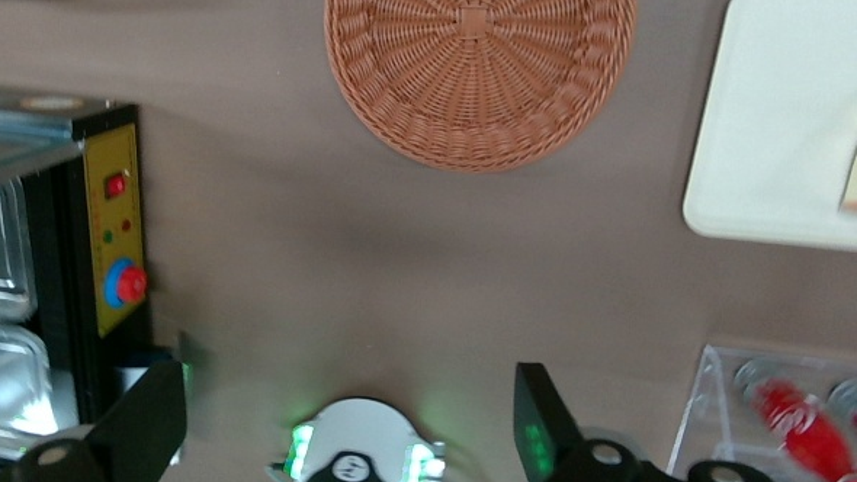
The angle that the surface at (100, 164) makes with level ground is 87 deg.
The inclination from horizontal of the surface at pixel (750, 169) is 0 deg.
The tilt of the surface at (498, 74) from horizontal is 1 deg.
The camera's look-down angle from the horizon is 67 deg.
